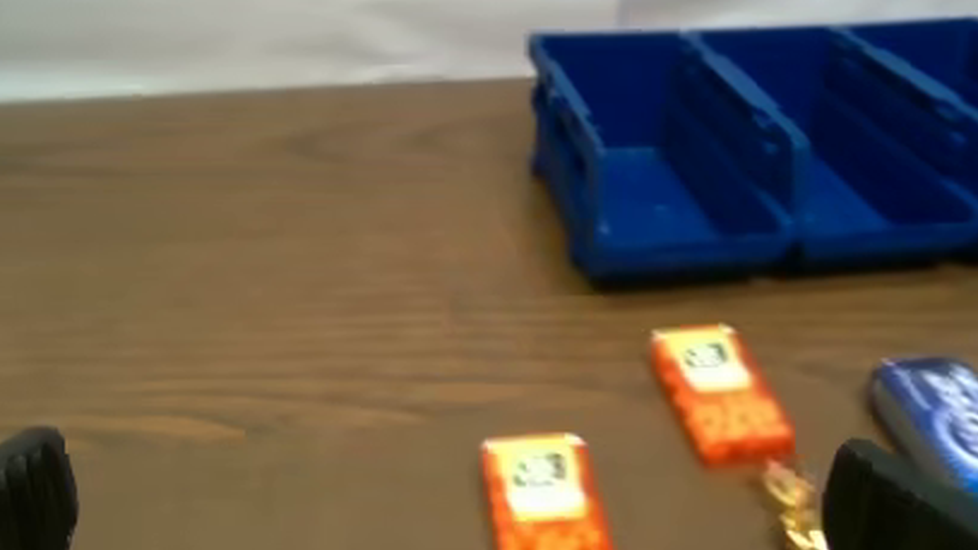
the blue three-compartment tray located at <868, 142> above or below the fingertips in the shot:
above
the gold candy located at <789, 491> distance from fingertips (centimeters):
24
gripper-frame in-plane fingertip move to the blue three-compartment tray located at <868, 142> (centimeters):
23 to the right; 10 down
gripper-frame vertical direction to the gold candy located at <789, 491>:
down
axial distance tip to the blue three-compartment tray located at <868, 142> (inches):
14
